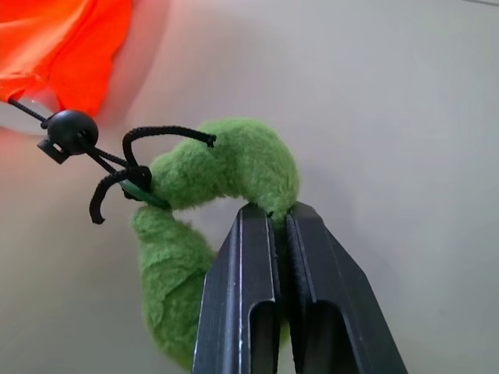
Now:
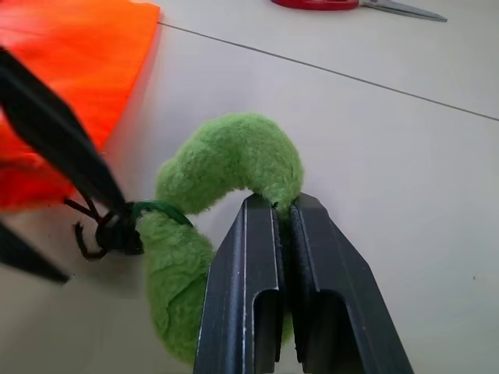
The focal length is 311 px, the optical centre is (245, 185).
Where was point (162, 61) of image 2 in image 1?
out of view
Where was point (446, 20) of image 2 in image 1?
out of view
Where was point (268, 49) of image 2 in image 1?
out of view
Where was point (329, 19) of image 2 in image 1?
out of view
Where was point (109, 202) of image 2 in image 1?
moved
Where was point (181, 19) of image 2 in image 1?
out of view
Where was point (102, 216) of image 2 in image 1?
moved
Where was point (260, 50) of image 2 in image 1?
out of view
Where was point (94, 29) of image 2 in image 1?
out of view
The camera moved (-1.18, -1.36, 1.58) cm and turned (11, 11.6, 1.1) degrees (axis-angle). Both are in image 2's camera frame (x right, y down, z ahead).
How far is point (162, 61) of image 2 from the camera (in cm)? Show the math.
Match in image 1: out of view, so can't triangulate
Depth ≈ 21.7 cm
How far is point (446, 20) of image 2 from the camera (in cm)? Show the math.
Match in image 1: out of view, so can't triangulate
Depth ≈ 28.5 cm
